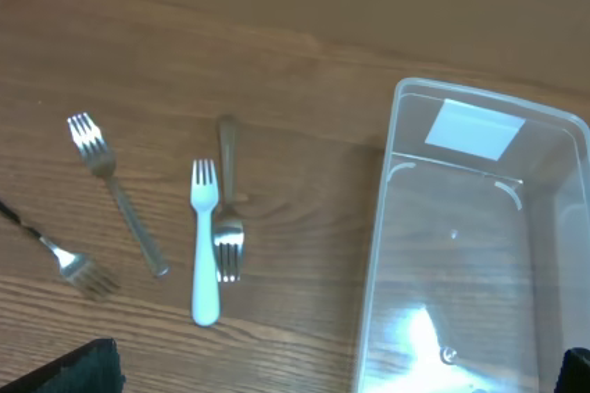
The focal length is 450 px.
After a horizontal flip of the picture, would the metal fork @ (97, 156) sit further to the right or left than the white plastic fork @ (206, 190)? Right
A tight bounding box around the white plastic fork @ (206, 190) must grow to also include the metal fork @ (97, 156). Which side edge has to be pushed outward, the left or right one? Left
